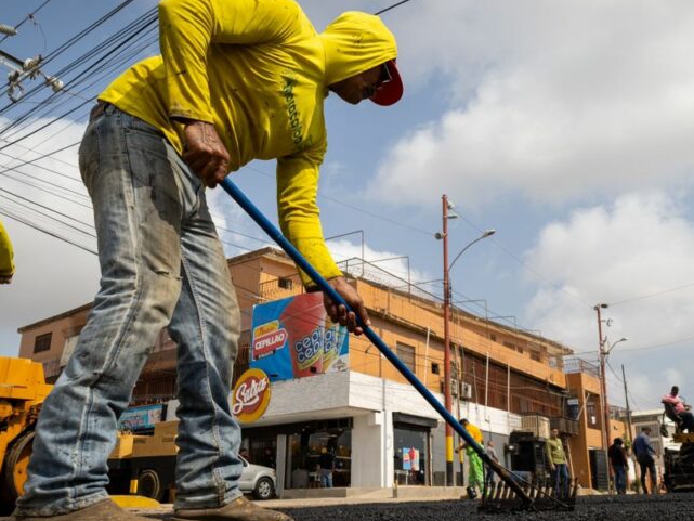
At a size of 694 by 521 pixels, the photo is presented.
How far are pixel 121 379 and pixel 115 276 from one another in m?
0.32

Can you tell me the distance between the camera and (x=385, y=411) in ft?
74.9

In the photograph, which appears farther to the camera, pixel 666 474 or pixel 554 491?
pixel 666 474

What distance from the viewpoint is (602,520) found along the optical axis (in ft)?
8.92

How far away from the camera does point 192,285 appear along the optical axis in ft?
8.42

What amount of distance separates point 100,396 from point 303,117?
1.27 meters

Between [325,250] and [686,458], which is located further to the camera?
[686,458]

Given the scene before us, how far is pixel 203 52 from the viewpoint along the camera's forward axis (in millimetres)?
2266

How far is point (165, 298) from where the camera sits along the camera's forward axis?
2227 millimetres

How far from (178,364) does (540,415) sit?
32232mm

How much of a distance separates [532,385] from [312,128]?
3578 cm

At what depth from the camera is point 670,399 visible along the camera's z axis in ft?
43.0

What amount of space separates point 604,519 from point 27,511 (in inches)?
87.3

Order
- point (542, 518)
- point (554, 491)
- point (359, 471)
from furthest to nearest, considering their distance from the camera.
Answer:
point (359, 471), point (554, 491), point (542, 518)

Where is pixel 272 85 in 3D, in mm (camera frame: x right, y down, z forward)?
(-267, -640, 2496)

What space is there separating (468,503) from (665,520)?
4973 millimetres

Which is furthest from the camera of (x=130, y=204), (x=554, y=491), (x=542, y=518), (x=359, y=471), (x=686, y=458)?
(x=359, y=471)

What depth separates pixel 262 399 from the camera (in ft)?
76.5

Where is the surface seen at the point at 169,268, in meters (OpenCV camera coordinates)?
(-0.58, 0.03, 2.26)

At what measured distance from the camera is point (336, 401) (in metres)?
22.3

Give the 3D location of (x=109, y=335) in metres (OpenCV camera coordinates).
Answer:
(-0.70, 0.22, 2.07)

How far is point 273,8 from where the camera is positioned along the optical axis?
8.07 ft

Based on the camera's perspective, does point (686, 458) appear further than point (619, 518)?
Yes
